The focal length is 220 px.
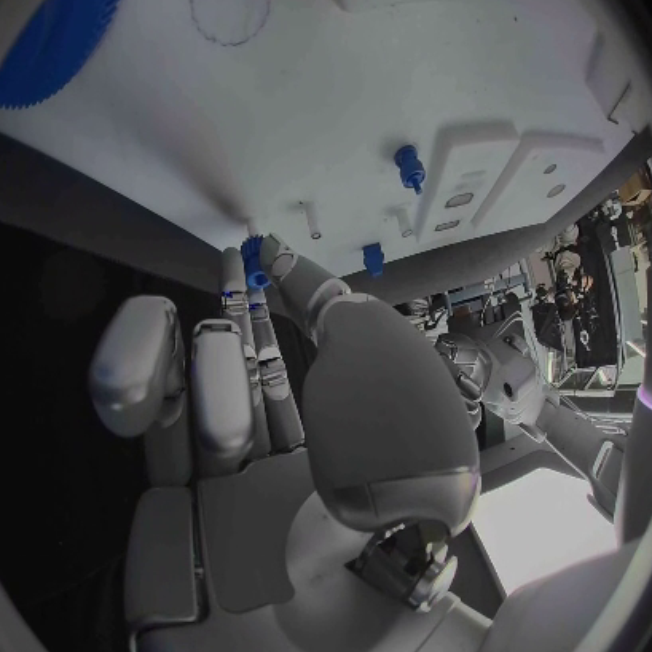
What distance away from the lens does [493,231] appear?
0.223 metres

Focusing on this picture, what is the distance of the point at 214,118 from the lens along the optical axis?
63 millimetres

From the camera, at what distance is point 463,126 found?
0.086 m

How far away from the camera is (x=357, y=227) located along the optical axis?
0.172m

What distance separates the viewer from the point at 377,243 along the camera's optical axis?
206mm

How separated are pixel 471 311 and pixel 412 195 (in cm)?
150.6

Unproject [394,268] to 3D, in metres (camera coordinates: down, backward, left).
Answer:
(-0.069, -0.310, -0.104)

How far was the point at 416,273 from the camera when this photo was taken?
0.355 meters

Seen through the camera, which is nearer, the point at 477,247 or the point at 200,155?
the point at 200,155

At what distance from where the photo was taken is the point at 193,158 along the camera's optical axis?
0.075 metres

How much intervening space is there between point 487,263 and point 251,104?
1.592 ft

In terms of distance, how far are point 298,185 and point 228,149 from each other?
1.79 inches

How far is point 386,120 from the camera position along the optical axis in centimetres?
8.3

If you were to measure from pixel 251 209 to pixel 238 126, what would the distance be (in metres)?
0.052

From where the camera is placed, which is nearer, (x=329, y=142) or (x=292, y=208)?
(x=329, y=142)

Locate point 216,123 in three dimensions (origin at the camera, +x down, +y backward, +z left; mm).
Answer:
(-67, -65, 43)

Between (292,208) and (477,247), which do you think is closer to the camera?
(292,208)
